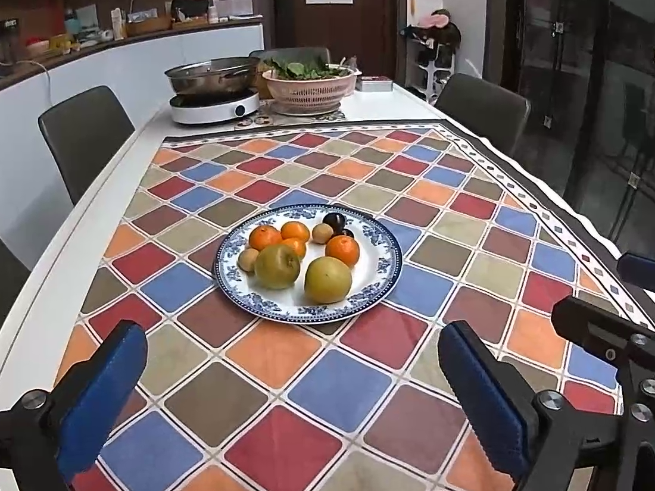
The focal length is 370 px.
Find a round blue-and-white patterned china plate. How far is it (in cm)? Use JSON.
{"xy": [384, 288], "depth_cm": 37.3}
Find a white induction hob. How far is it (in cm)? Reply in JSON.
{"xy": [213, 111], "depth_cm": 87.6}
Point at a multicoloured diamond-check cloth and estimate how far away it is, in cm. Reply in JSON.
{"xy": [297, 448], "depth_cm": 24.5}
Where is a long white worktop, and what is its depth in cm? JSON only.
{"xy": [59, 246], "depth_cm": 48.9}
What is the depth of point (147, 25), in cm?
184.4
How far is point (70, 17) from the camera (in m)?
1.79
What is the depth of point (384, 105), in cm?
103.7
